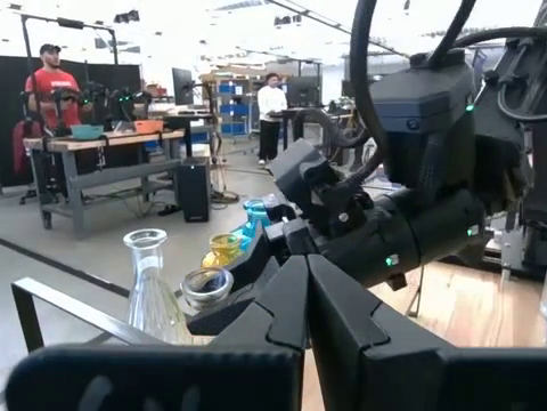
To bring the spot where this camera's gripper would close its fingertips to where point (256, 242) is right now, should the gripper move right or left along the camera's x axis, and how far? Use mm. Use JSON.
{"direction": "left", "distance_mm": 23}

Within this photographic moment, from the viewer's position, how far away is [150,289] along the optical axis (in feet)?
1.032

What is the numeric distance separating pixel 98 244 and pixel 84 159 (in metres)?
0.996

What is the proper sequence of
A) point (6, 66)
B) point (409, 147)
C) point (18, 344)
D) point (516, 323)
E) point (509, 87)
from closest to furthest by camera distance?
point (409, 147) → point (509, 87) → point (516, 323) → point (18, 344) → point (6, 66)

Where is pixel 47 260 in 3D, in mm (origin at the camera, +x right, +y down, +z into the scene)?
(-1711, 419, 2778)

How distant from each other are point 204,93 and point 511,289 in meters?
4.744

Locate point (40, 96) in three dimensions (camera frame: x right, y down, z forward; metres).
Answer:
(-2.154, -1.005, 3.401)

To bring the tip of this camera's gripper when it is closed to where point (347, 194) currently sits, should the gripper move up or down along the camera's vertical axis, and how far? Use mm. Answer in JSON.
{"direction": "up", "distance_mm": 26}

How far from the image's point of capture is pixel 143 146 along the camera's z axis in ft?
12.369

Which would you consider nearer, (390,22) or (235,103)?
(390,22)

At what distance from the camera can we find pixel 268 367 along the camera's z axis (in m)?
0.034

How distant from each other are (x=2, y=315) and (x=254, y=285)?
2.425 m

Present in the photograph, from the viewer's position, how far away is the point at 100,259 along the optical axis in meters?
2.784

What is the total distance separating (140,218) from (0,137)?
2069 mm

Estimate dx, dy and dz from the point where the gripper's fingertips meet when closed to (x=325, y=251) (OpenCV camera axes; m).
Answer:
(0.022, 0.009, 0.125)

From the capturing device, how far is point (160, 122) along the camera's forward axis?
3642 mm

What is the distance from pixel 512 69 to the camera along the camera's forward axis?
1.156 feet

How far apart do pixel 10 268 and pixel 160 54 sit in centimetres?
351.1

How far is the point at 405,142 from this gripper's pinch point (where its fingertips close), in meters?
0.143

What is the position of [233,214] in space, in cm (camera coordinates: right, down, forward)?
(-41.7, 8.9, 381.2)

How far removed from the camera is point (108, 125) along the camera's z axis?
11.388 ft

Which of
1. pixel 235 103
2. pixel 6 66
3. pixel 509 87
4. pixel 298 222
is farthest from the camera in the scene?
pixel 235 103

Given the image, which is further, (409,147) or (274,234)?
(274,234)

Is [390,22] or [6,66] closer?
[6,66]

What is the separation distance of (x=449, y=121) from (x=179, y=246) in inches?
117.09

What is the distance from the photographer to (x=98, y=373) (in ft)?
0.112

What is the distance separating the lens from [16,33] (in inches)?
167.76
